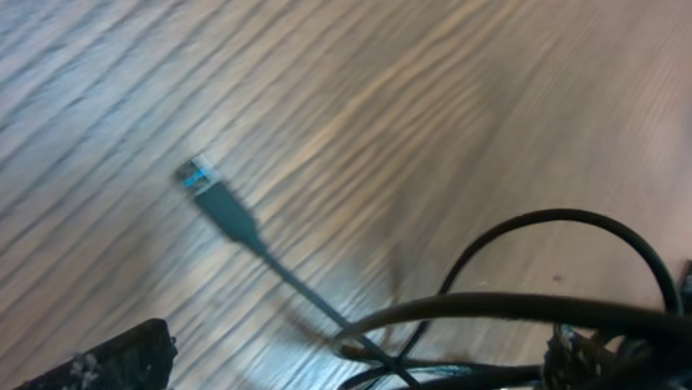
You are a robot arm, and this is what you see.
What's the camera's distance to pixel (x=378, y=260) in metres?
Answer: About 0.211 meters.
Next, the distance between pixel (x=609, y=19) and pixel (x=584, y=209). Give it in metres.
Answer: ~0.161 meters
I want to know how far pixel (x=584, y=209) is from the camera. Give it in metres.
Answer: 0.305 meters from the camera.
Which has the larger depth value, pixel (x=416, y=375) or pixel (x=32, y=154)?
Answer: The more distant is pixel (x=416, y=375).
